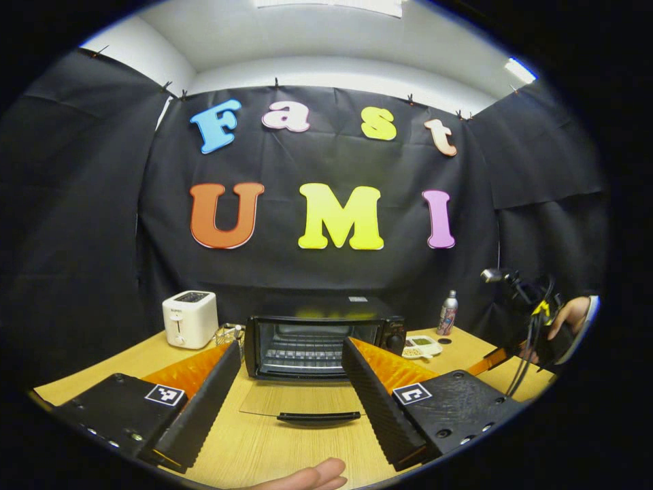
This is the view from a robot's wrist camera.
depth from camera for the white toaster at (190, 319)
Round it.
Approximately 17 inches

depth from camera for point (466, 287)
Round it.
Approximately 32 inches

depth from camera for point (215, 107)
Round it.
Approximately 29 inches

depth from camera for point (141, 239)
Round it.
Approximately 25 inches

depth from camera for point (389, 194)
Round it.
Approximately 33 inches

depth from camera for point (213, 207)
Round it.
Approximately 29 inches

